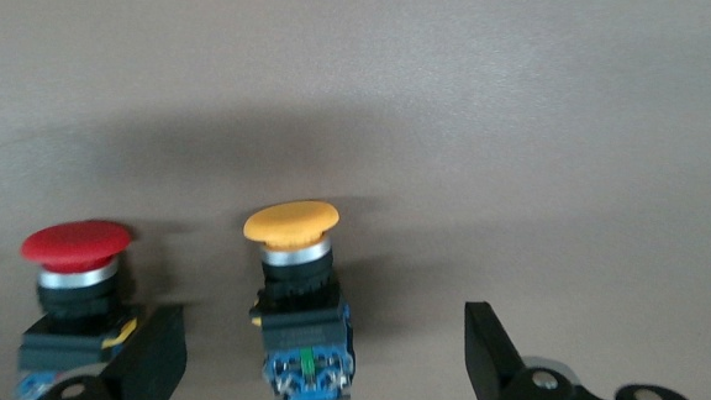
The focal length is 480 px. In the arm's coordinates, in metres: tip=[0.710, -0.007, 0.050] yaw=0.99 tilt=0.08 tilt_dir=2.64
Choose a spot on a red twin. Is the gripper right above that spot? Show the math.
Red twin: pixel (73, 291)
Spot straight below the gripper: (330, 277)
Offset right in the image ≈ -0.104 m
Offset up in the image ≈ -0.002 m
Image right, in the arm's axes = (cos(yaw), sin(yaw)) = (cos(0.99), sin(0.99)) = (0.549, 0.836)
Image up, in the arm's axes = (-sin(yaw), cos(yaw)) = (-0.836, 0.549)
Move = offset right * image right + offset up * image up = -0.104 * (0.549, 0.836) + (-0.002) * (-0.836, 0.549) = (-0.055, -0.088) m
Goal = tip + move = (0.710, -0.007) + (-0.055, -0.088) = (0.655, -0.095) m
Distance to move = sqrt((-0.055)^2 + (-0.088)^2) = 0.104 m
Lined up (within 0.02 m)? 0.104 >= 0.02, so no
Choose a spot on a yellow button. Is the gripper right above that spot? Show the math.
Yellow button: pixel (300, 304)
Spot straight below the gripper: (330, 277)
Offset right in the image ≈ -0.012 m
Offset up in the image ≈ -0.009 m
Image right, in the arm's axes = (cos(yaw), sin(yaw)) = (cos(0.99), sin(0.99)) = (0.549, 0.836)
Image up, in the arm's axes = (-sin(yaw), cos(yaw)) = (-0.836, 0.549)
Move = offset right * image right + offset up * image up = -0.012 * (0.549, 0.836) + (-0.009) * (-0.836, 0.549) = (0.001, -0.015) m
Goal = tip + move = (0.710, -0.007) + (0.001, -0.015) = (0.711, -0.022) m
Distance to move = sqrt(0.001^2 + (-0.015)^2) = 0.015 m
Lined up (within 0.02 m)? 0.015 < 0.02, so yes
